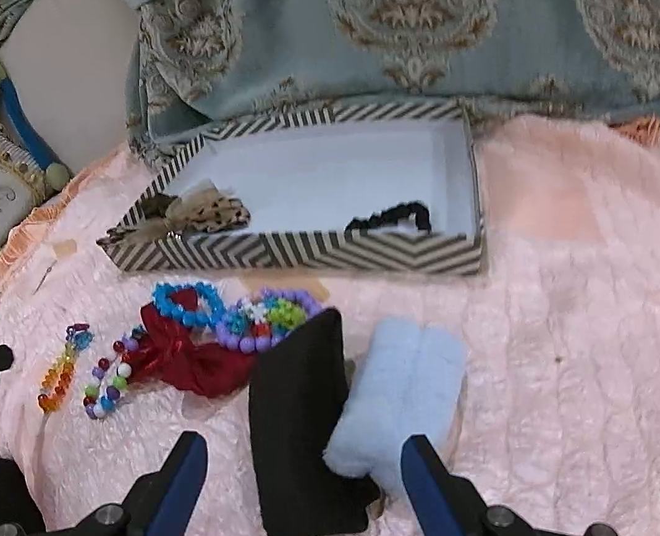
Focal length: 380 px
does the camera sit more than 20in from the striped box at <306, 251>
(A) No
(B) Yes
(A) No
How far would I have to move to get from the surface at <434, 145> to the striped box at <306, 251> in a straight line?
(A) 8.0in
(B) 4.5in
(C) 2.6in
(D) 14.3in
(A) 8.0in
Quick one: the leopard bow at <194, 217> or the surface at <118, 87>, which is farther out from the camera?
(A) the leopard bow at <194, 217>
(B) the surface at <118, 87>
(B) the surface at <118, 87>
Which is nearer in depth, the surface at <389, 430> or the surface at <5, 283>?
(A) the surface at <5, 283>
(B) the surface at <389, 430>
(B) the surface at <389, 430>
